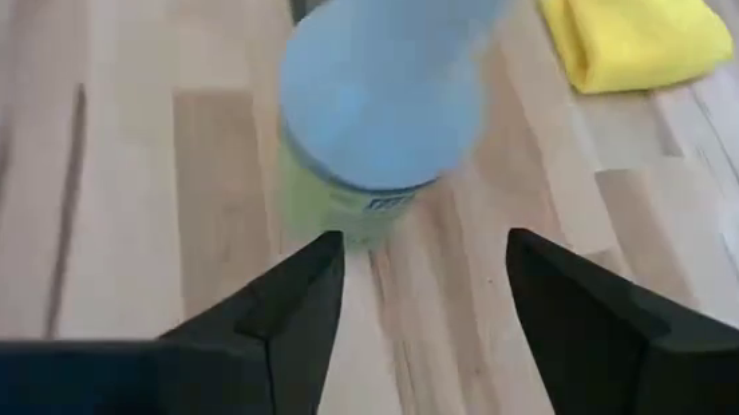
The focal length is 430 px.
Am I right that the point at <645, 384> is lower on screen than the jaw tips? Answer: yes
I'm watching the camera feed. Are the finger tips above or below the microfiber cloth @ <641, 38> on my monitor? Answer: below
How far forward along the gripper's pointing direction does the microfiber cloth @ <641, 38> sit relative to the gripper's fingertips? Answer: around 235 mm
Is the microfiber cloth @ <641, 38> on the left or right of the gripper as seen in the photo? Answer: right
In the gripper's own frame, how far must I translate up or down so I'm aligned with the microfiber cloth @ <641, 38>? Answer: 39 mm up
